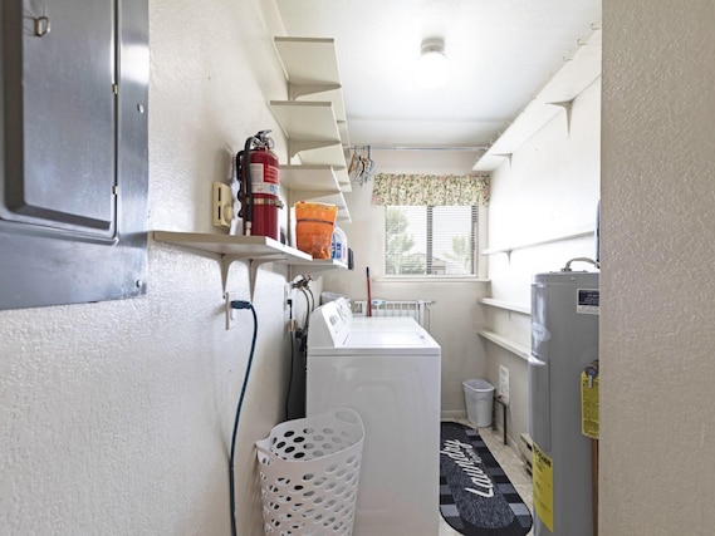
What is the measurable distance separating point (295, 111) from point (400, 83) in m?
1.13

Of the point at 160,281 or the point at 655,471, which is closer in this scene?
the point at 655,471

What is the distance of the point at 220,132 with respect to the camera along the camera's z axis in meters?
1.04

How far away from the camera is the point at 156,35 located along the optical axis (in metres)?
0.70

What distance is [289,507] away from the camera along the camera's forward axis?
1213 mm

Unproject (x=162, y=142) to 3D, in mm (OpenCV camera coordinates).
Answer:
(-408, -263, 729)

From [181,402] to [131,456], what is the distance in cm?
18

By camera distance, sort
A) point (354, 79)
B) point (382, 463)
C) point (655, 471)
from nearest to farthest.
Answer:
point (655, 471), point (382, 463), point (354, 79)

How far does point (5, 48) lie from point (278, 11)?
174 centimetres

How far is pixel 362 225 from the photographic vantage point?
11.5 ft

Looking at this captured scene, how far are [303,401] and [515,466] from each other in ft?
5.26

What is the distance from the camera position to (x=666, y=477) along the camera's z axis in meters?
0.54

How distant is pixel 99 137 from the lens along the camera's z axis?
0.52 m

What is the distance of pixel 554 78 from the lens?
6.10 ft

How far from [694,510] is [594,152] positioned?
1.86m

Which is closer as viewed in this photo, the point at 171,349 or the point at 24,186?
the point at 24,186

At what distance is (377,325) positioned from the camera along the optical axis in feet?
7.84

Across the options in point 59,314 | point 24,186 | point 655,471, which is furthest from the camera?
point 655,471

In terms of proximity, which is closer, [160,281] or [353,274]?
[160,281]

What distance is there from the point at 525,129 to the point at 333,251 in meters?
1.66

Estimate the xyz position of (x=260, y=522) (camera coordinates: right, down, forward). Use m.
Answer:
(-0.39, 1.03, 1.41)

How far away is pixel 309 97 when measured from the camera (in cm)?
204

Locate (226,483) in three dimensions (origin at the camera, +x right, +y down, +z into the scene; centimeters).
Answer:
(-40, 66, 107)
